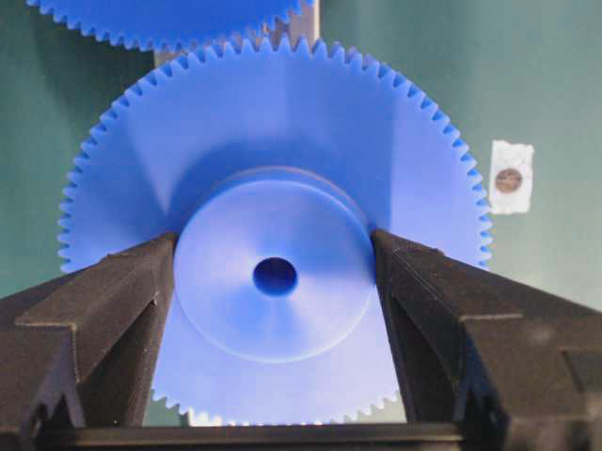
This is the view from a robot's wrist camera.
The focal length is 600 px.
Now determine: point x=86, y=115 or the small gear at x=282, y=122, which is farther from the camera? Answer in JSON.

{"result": "point x=86, y=115"}

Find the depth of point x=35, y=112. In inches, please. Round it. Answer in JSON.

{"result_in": 10}

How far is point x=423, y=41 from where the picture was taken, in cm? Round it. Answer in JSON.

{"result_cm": 24}

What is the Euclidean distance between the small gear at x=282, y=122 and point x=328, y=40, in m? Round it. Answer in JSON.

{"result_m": 0.08}

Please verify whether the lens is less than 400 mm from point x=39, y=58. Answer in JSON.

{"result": true}

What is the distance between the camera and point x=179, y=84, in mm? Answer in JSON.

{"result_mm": 172}

